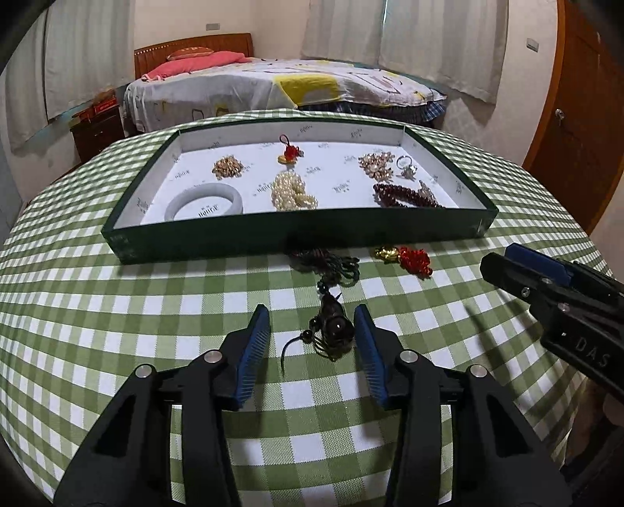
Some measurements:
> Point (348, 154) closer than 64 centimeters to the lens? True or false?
true
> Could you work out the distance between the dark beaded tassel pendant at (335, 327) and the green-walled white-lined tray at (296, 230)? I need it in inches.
Somewhere around 2.6 inches.
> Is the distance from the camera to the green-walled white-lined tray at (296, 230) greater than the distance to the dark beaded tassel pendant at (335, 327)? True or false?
true
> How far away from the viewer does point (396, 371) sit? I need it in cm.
That's 7.3 centimeters.
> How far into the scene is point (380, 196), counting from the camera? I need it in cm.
The camera is 20.9 centimeters from point (380, 196).
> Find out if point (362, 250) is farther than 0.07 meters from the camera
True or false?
true
